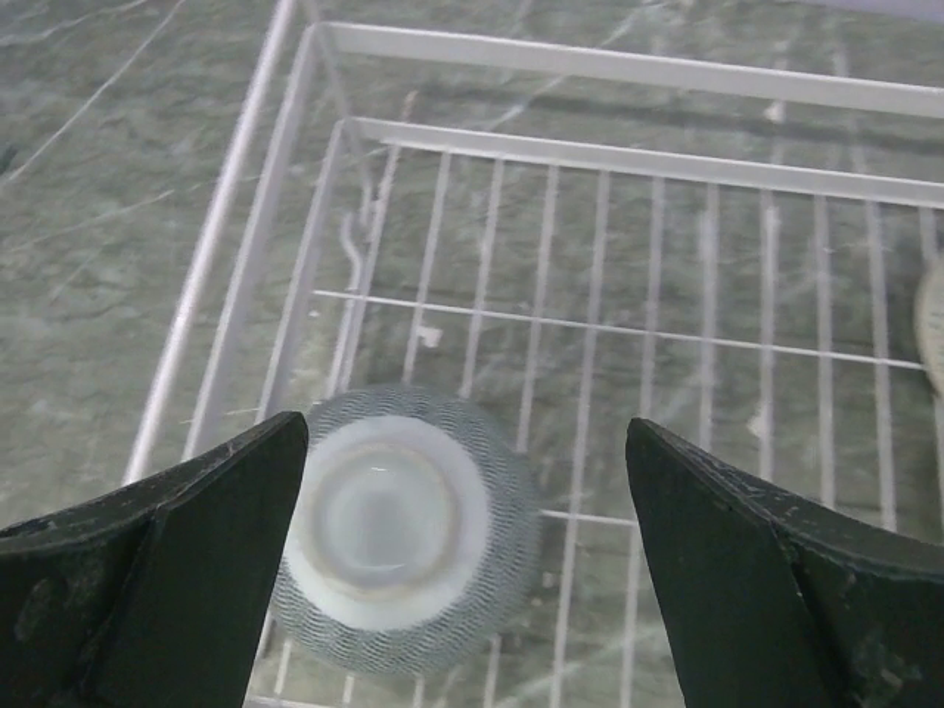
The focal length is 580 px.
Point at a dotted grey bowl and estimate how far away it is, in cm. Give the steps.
Pixel: (415, 542)
Endpoints: (387, 673), (441, 394)
Span in the image = √((441 − 387)² + (673 − 394)²) = 284 px
True span ≈ 9.8 cm
Depth = focal length × true span ÷ span in the image = 580 × 9.8 ÷ 284 = 20.0 cm
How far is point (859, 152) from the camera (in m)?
0.341
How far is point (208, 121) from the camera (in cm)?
34.5
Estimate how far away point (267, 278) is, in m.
0.316
